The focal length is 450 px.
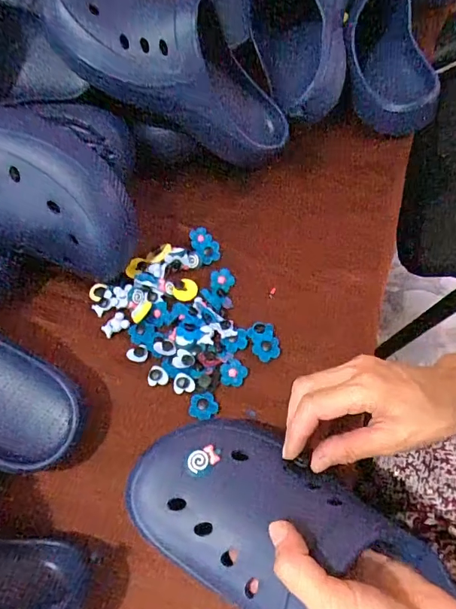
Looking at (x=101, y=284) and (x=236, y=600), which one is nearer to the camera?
(x=236, y=600)

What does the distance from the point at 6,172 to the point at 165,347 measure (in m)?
0.209

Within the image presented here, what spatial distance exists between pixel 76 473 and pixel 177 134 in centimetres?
36.7

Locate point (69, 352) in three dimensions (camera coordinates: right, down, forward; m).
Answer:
(-0.157, 0.048, 0.455)

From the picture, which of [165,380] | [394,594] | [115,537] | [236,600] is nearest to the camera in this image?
[394,594]

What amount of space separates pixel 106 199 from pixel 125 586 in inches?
12.74

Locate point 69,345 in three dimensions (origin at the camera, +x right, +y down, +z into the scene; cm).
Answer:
(-15.8, 4.2, 45.8)

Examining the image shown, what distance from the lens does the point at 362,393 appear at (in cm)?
29.0

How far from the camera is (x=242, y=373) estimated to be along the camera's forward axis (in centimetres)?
40.7

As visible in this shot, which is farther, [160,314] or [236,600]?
[160,314]

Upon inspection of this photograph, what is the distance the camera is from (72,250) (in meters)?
0.453

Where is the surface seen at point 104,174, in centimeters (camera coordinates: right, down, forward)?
(-11.2, -11.8, 41.4)

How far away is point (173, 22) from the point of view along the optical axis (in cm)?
42.6

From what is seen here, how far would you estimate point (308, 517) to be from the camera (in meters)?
0.281

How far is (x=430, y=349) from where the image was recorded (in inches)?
43.42

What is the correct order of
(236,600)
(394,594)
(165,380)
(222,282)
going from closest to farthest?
(394,594), (236,600), (165,380), (222,282)

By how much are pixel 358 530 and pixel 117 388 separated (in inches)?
9.76

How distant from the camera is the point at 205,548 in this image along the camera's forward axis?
287 mm

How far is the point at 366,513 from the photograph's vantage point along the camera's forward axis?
0.924 ft

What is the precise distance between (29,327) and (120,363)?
0.107m

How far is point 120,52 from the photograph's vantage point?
438 millimetres

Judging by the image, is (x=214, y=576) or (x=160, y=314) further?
(x=160, y=314)

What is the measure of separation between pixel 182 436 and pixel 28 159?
0.276 m
